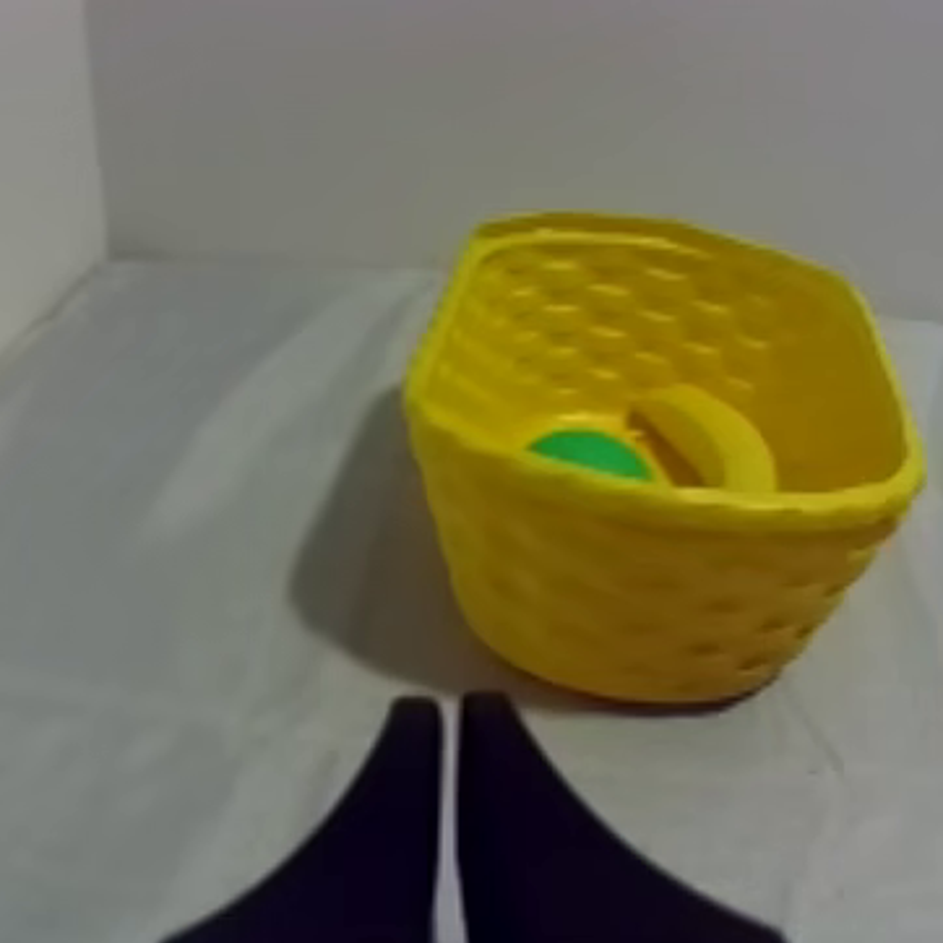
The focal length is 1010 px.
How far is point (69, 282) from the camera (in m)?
0.67
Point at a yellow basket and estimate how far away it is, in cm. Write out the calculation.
Pixel: (649, 590)
Endpoints: (405, 394), (892, 531)
Apparent span = √((892 - 405)² + (531 - 394)²) = 506 px
Actual span ≈ 16.6 cm
Depth = focal length · actual span / apparent span = 1010 · 16.6 / 506 = 33.1 cm
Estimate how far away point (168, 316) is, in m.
0.64
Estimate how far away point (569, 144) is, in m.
0.63
